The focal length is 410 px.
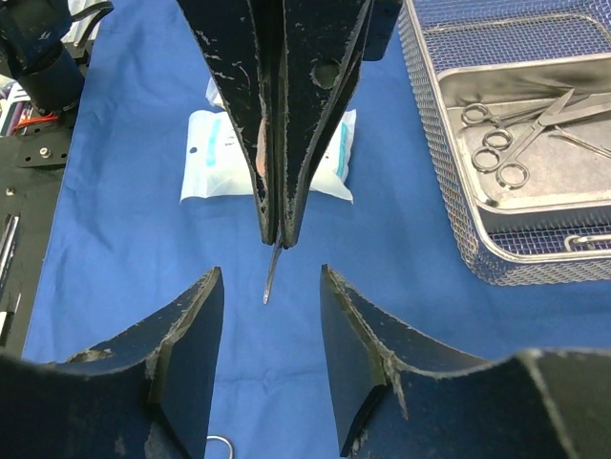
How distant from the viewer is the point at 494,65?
1.356 feet

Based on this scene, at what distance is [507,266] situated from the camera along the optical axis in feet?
0.965

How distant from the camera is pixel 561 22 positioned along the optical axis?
49.0 cm

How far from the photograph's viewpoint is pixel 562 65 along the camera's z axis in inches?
16.21

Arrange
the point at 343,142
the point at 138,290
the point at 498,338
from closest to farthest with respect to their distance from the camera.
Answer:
the point at 498,338 < the point at 138,290 < the point at 343,142

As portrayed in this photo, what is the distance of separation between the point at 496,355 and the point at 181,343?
0.977ft

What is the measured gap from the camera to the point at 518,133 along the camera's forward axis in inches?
16.21

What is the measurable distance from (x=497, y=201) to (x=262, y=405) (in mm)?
264

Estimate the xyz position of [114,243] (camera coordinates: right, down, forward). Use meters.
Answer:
(-0.179, 0.013, 0.372)

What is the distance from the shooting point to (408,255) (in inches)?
14.08

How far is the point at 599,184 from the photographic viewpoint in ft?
1.251

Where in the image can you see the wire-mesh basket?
(494, 32)

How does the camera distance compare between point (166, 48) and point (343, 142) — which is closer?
point (343, 142)

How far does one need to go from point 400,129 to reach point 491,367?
41.1 cm

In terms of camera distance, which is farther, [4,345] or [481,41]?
[481,41]

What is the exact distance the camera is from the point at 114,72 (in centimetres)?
47.5

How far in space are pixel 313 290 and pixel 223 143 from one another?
0.154 meters

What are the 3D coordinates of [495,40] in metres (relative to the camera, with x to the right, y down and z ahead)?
(0.214, -0.214, 0.482)
